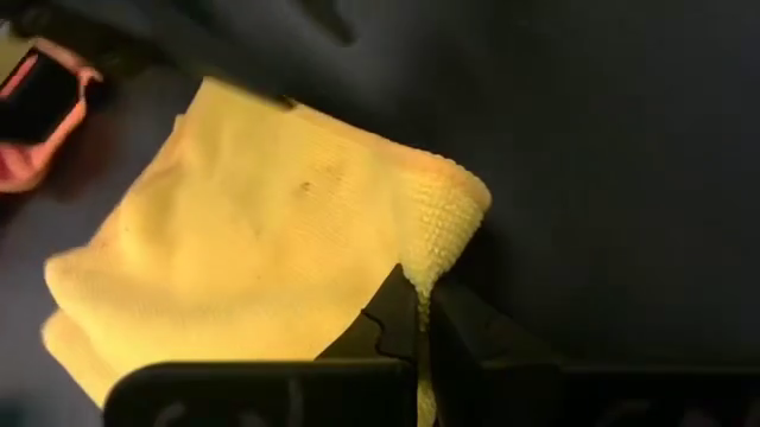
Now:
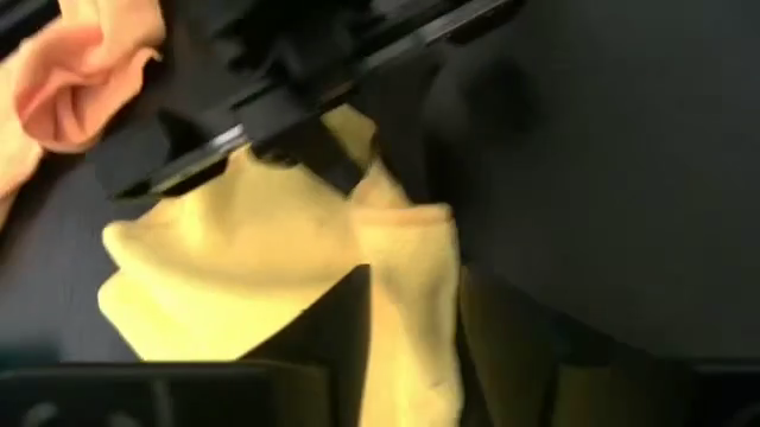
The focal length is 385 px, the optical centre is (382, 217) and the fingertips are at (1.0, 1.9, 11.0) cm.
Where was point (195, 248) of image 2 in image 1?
[132, 273]
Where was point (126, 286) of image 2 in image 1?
[68, 323]
